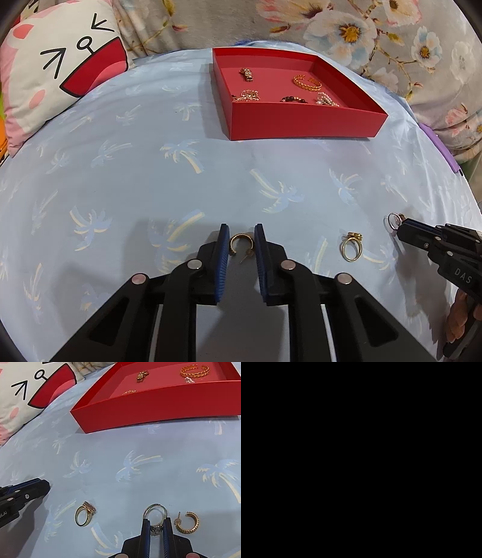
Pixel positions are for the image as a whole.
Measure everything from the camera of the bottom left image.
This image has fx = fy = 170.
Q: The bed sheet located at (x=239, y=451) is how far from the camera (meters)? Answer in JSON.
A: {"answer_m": 0.146}
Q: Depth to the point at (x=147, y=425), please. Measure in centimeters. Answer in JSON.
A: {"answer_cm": 23.3}
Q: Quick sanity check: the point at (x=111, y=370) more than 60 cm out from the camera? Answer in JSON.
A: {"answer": false}
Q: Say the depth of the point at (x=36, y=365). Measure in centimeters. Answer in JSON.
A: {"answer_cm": 47.5}
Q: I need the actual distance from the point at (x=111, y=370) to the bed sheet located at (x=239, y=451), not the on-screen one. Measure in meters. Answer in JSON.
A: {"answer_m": 0.330}
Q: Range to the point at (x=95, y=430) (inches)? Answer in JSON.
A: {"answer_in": 10.7}
